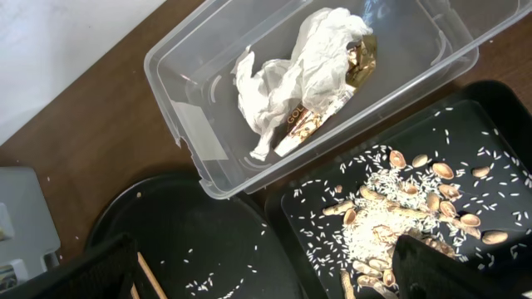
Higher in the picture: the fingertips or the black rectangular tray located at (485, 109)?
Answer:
the black rectangular tray located at (485, 109)
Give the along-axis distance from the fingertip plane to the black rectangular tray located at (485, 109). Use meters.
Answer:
0.205 m
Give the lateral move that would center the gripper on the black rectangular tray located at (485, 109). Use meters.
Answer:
0.233 m right
